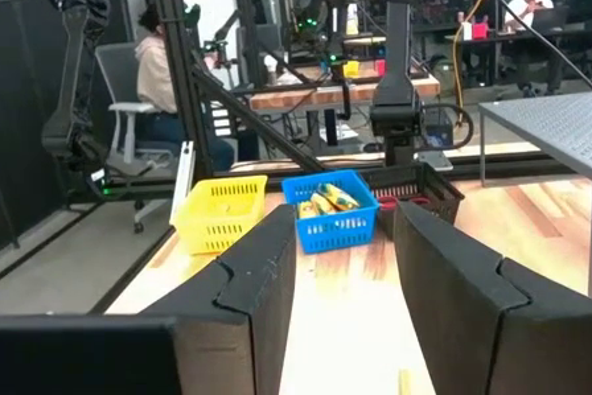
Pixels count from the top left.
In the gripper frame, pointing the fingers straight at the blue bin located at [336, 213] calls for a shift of 0.6 inches right and 7.9 inches down.
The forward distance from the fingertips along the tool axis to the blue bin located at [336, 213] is 15.0 inches.
